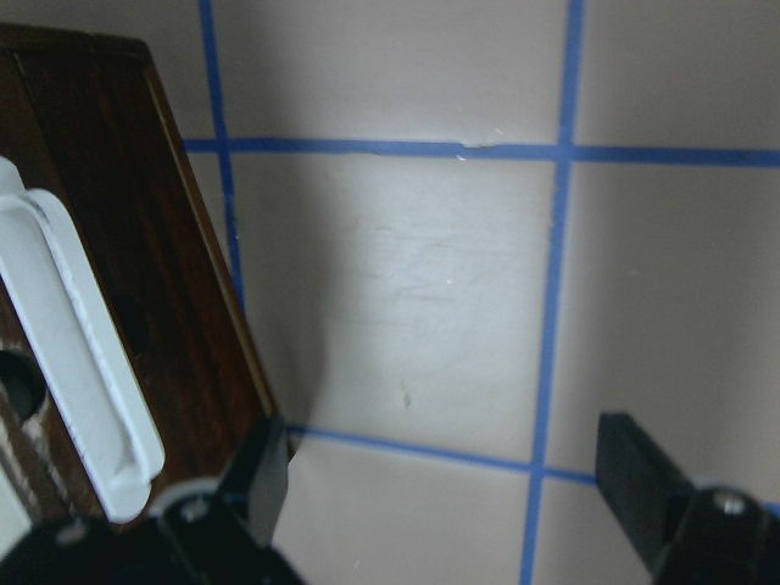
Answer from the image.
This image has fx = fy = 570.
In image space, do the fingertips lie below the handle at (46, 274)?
Yes.
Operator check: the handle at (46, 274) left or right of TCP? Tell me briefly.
Left, I think.
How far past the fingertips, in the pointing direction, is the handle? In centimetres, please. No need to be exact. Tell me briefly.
About 12 centimeters along the axis.
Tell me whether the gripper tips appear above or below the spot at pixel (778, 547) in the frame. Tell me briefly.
The gripper tips appear above the spot at pixel (778, 547) in the frame.
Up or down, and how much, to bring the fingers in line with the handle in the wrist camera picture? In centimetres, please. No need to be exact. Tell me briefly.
Move 2 centimeters up.
